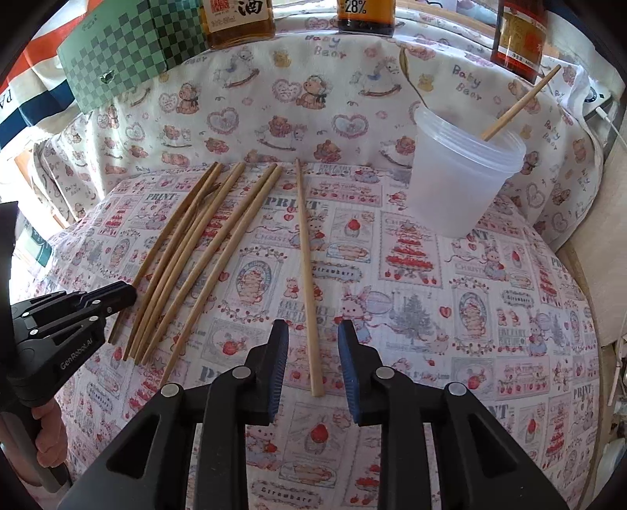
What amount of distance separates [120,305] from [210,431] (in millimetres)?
169

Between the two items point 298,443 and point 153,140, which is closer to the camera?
point 298,443

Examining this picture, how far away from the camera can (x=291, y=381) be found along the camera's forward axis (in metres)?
0.140

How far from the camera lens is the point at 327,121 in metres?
0.210

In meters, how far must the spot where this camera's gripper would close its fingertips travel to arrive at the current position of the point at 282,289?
0.056

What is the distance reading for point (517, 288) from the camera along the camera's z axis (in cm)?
16.3

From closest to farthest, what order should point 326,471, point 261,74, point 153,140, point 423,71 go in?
point 326,471, point 423,71, point 261,74, point 153,140

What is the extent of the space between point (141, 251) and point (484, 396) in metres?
0.331

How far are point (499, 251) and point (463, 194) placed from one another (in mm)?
87

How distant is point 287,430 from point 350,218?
176mm

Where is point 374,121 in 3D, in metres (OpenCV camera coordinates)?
(0.059, -0.140, 0.199)

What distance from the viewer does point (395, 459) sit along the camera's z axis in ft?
0.135

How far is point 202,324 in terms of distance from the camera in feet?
0.533

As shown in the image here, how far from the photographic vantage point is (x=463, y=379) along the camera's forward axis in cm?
13.0

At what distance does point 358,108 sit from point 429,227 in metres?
0.131

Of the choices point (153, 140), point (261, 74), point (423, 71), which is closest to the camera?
point (423, 71)

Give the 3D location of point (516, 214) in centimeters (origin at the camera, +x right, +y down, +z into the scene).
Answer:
(25.1, -6.1, 21.3)

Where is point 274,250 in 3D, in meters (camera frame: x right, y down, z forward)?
(-0.032, -0.012, 0.195)

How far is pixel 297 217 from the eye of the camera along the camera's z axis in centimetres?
21.4

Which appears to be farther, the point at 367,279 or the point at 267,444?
the point at 367,279

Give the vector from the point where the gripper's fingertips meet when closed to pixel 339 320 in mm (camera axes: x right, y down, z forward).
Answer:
(17, 2, 32)

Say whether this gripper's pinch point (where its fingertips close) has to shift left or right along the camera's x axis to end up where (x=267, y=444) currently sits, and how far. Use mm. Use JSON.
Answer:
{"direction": "left", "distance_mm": 30}

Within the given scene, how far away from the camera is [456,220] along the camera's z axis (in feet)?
0.585

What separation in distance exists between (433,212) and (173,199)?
0.913 ft

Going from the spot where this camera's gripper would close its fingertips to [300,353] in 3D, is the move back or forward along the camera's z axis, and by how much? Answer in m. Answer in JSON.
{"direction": "forward", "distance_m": 0.021}

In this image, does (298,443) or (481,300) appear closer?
(298,443)

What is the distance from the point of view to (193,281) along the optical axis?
18.1 centimetres
